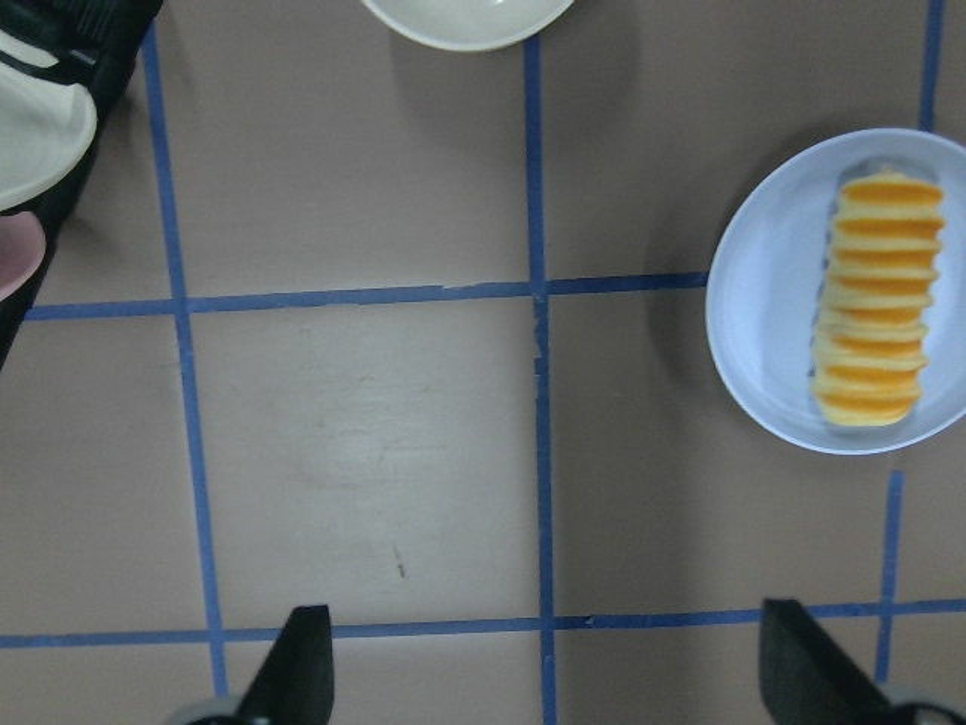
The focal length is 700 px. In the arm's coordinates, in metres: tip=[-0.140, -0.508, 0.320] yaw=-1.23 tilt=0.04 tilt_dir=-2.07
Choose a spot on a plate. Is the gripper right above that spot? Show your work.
Plate: pixel (762, 287)
Spot straight below the gripper: (493, 385)
Error right in the image ≈ 0.184 m
Error up in the image ≈ 0.065 m
Image right, in the arm's axes = (cos(yaw), sin(yaw)) = (cos(-1.23), sin(-1.23)) = (0.334, -0.942)
Image up, in the arm's axes = (-sin(yaw), cos(yaw)) = (0.942, 0.334)
Move = error right · image right + error up · image up = 0.184 · (0.334, -0.942) + 0.065 · (0.942, 0.334) = (0.123, -0.152) m
Goal = tip + move = (-0.140, -0.508) + (0.123, -0.152) = (-0.017, -0.660) m
Distance to move = √(0.123² + (-0.152)²) = 0.196 m
Lined up (within 0.02 m)? 0.196 ≥ 0.02, so no
